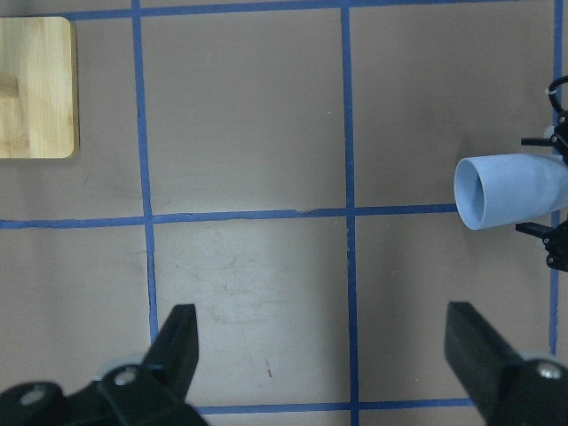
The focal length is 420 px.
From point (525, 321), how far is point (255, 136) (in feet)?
1.281

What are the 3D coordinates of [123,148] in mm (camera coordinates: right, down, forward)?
(-196, -74, 486)

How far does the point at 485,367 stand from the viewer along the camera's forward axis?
11.3 cm

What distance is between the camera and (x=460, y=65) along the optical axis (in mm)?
474

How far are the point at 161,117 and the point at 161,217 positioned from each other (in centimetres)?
11.7

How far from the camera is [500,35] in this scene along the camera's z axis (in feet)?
1.546

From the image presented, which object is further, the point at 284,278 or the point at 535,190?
the point at 284,278

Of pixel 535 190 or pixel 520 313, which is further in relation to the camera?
pixel 520 313

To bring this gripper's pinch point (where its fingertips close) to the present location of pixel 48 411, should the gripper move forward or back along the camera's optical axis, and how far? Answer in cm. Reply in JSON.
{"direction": "back", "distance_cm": 7.0}

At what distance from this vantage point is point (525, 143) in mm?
453

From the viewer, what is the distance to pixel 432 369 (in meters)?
0.501

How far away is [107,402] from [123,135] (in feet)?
1.456

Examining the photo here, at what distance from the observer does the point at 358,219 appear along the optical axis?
0.489m

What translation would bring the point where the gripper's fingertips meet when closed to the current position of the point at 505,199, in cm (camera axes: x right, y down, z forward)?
(20.0, -5.1, 24.9)

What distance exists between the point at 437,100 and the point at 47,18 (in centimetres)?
45.5

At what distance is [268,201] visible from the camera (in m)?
0.489

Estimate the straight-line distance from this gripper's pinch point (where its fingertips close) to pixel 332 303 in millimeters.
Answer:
347

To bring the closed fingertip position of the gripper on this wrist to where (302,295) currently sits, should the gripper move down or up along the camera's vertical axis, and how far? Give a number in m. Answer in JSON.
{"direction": "down", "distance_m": 0.061}

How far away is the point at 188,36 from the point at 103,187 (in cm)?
20.2

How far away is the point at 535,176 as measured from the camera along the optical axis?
0.420 metres

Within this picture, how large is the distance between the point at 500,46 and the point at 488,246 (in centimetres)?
23.0

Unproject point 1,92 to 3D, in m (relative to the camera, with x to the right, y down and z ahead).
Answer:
(-0.322, -0.132, 0.458)

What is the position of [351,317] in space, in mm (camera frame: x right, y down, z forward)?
(72, 127, 497)

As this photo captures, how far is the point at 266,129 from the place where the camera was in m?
0.483
